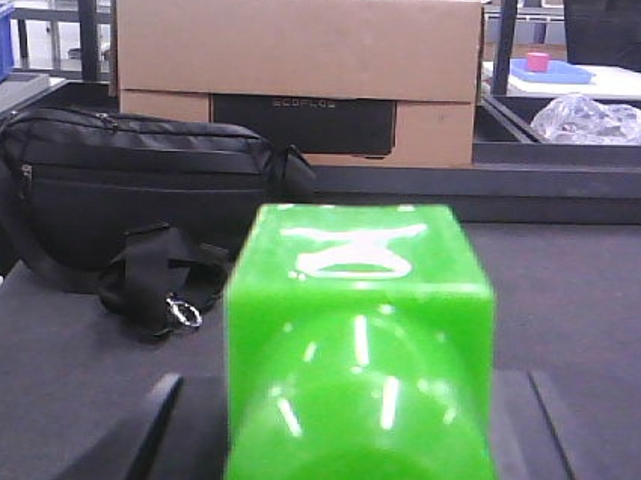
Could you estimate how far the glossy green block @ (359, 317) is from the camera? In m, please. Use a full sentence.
In this image, the depth of the glossy green block @ (359, 317) is roughly 0.08 m.

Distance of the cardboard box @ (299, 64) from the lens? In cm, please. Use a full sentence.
The cardboard box @ (299, 64) is at a depth of 91 cm.

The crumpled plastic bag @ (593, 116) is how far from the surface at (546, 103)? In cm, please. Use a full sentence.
The Euclidean distance from the surface at (546, 103) to the crumpled plastic bag @ (593, 116) measures 19 cm.

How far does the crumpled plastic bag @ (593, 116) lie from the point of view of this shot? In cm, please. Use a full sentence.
From the viewpoint of this photo, the crumpled plastic bag @ (593, 116) is 167 cm away.

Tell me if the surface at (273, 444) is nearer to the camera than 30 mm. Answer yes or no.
no

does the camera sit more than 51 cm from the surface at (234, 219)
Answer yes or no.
yes

